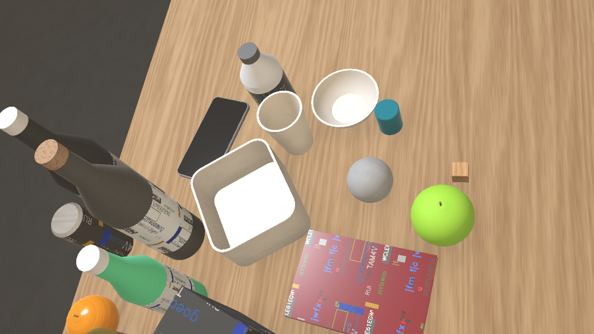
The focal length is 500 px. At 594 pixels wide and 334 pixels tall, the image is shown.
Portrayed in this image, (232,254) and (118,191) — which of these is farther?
(232,254)

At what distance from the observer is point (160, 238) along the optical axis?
0.704m

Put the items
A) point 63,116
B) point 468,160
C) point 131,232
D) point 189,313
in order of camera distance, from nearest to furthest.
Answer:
1. point 189,313
2. point 131,232
3. point 468,160
4. point 63,116

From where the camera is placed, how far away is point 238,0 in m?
1.002

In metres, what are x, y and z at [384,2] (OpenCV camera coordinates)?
(0.155, -0.291, 0.883)

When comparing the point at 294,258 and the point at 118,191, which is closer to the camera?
the point at 118,191

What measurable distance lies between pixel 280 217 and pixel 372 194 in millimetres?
154

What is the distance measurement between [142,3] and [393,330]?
1.987 metres

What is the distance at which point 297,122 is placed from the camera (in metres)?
0.718

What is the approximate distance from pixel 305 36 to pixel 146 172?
0.374m

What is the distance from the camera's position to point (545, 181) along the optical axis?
663 millimetres

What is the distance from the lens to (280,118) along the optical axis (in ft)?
2.579

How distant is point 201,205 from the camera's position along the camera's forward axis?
0.732m

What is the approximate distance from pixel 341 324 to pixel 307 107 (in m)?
0.359

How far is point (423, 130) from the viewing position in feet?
2.463

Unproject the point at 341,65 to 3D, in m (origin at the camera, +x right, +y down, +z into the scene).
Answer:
(0.076, -0.172, 0.851)

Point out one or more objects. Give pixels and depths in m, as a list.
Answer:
- cube (460,171): 0.683 m
- bin (249,203): 0.785 m
- bowl (345,98): 0.815 m
- book (361,286): 0.665 m

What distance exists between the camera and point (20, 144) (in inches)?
80.36
